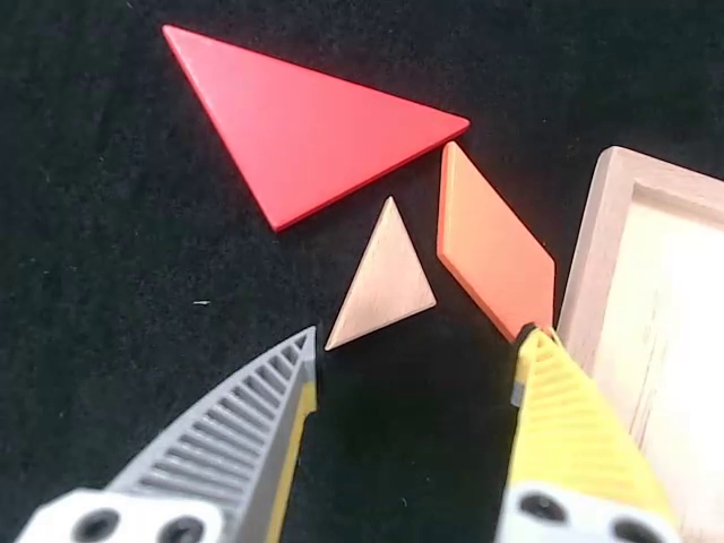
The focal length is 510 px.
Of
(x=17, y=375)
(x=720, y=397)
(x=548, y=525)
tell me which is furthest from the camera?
(x=720, y=397)

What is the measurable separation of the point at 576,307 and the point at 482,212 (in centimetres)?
4.1

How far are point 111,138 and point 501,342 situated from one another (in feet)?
0.428

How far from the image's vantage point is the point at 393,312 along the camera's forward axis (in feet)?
0.506

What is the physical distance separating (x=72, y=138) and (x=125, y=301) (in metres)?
0.050

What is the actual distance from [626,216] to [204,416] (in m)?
0.140

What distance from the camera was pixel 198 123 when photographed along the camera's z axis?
0.154 m

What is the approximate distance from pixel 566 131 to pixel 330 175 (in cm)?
7.7

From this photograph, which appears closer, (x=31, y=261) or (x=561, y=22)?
(x=31, y=261)

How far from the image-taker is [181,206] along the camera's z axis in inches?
5.92

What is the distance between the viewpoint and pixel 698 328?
16.4 centimetres

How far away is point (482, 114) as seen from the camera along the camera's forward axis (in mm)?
163

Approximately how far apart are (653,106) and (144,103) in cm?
16.2

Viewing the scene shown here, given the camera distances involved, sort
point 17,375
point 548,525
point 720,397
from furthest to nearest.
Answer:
point 720,397
point 17,375
point 548,525

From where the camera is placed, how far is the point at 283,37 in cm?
16.0

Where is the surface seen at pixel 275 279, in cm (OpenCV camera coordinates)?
(-2.2, 0.4, 15.1)

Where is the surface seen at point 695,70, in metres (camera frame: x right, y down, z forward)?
(0.116, -0.065, 0.173)

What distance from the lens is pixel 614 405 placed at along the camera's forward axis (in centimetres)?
16.0

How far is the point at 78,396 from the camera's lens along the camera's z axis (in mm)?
142

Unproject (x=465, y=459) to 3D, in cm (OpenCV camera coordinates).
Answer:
(3.4, 5.7, 15.1)

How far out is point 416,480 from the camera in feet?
0.489

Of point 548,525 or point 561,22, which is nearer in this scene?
point 548,525

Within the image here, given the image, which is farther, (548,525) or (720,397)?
(720,397)
